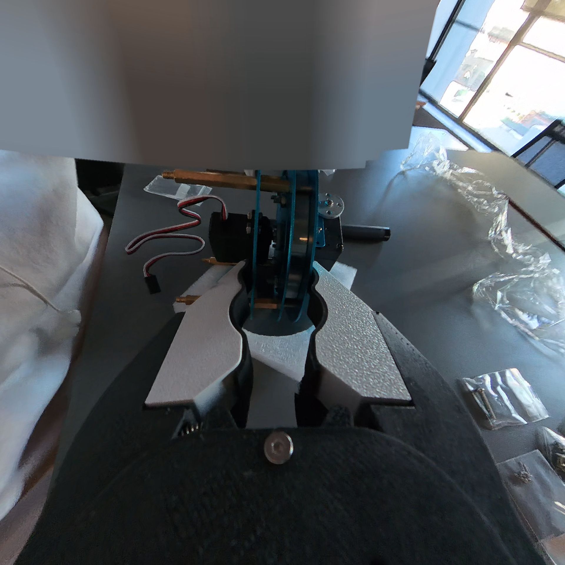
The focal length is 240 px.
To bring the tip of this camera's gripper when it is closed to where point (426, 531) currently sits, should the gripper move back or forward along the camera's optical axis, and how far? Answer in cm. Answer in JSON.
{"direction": "back", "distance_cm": 11.3}

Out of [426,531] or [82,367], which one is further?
[82,367]

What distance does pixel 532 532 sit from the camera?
14.5 cm

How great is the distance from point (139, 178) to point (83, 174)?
21.54 inches

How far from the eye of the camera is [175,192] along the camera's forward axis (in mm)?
265

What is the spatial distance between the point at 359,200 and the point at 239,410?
0.292 m

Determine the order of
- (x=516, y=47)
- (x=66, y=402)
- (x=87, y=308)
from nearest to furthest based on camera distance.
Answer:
(x=66, y=402) < (x=87, y=308) < (x=516, y=47)

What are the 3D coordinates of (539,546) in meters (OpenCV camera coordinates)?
(0.153, 0.157, 0.141)

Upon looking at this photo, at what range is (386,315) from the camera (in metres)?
0.222

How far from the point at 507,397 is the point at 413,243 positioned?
17.4 cm

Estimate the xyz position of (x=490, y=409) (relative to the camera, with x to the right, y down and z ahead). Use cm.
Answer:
(16.1, 9.8, 18.4)

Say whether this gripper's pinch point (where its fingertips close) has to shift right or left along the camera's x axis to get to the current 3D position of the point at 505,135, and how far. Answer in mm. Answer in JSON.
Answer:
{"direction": "right", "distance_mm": 2806}

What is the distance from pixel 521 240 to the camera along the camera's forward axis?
34.0cm

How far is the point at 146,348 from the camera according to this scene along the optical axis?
0.078 m

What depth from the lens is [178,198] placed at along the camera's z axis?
10.22 inches

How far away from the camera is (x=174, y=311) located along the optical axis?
18.7 centimetres

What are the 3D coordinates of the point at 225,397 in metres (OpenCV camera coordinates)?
(-0.017, 0.033, 0.069)

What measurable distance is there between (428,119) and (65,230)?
4.854 metres

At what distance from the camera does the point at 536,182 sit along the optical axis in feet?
1.564

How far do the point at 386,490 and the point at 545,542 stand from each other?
0.206 meters

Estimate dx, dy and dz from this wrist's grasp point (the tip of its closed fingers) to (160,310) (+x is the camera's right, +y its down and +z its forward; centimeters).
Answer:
(-9.4, 3.5, 3.2)

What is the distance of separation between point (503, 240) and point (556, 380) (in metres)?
0.182

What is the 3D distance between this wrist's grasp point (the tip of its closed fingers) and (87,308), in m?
0.152

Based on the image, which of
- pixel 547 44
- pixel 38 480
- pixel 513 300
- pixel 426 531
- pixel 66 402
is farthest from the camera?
pixel 547 44

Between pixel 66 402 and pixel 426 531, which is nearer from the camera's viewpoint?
pixel 426 531

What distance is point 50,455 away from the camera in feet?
0.424

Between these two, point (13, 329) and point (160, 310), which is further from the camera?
point (160, 310)
